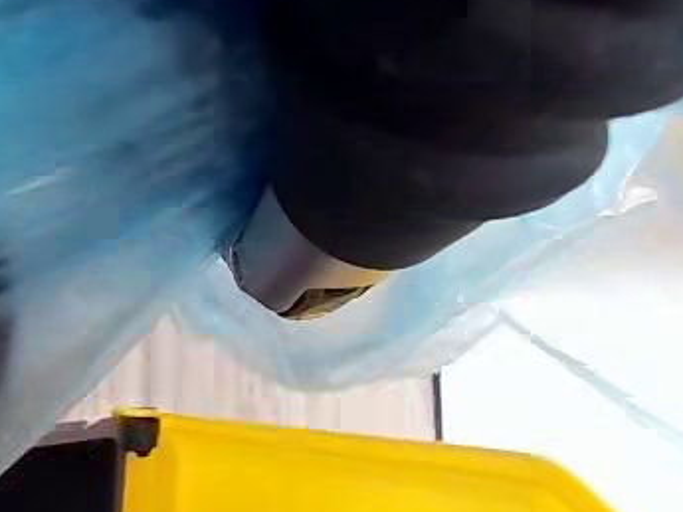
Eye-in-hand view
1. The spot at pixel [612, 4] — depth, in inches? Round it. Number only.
2
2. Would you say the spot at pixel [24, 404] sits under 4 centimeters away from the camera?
Nope
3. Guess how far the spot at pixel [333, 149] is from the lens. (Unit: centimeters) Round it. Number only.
8
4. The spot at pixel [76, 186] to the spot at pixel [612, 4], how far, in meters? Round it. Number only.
0.07
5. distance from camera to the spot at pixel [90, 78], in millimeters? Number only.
76
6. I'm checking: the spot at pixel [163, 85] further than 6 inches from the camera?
Nope
